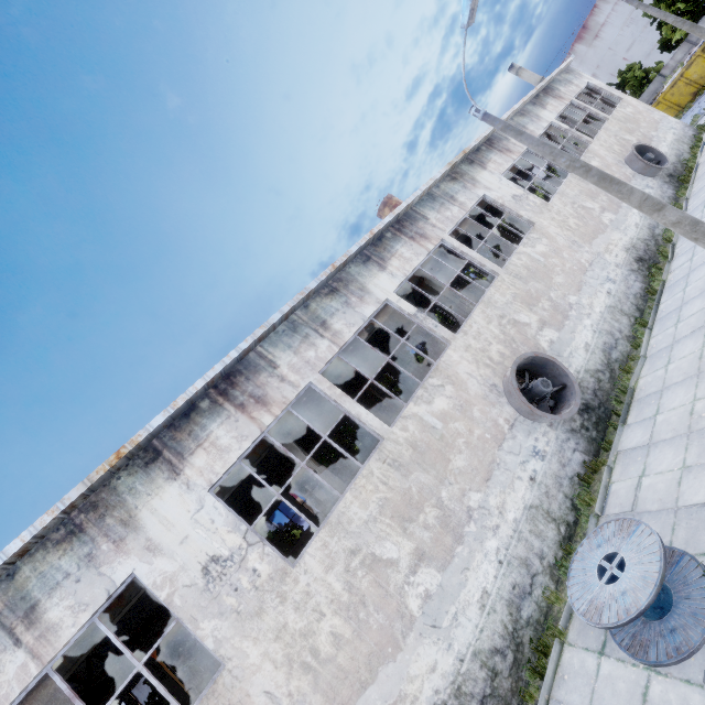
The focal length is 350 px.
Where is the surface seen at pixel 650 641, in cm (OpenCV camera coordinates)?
(498, 483, 589)

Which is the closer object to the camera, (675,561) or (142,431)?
(675,561)

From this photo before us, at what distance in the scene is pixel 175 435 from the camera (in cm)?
873

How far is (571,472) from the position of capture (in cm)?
1004

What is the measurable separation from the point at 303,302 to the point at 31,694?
1163 centimetres

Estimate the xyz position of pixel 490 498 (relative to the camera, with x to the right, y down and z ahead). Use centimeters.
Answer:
(364, 385, 929)

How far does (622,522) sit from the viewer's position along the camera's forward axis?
684cm

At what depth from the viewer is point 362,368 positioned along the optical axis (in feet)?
103

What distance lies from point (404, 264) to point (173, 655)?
33982 millimetres

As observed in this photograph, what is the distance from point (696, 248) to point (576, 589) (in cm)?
1400

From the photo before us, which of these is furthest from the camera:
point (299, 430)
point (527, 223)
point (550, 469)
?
point (299, 430)

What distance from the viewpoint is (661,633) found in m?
5.81

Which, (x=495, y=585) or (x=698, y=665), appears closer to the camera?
(x=698, y=665)

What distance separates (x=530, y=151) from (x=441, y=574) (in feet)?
67.3

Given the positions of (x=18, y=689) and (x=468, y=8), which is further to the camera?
(x=468, y=8)

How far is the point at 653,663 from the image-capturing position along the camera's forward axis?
562 centimetres

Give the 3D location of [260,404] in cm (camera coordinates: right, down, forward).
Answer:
(-247, 141, 948)

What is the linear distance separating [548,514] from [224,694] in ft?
27.3

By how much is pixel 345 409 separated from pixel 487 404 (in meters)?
4.34

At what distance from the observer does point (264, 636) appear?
7.16 meters

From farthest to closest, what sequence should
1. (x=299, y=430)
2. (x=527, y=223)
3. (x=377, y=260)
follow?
(x=299, y=430) → (x=527, y=223) → (x=377, y=260)

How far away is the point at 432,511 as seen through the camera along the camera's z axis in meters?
8.88

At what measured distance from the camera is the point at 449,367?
1109 centimetres
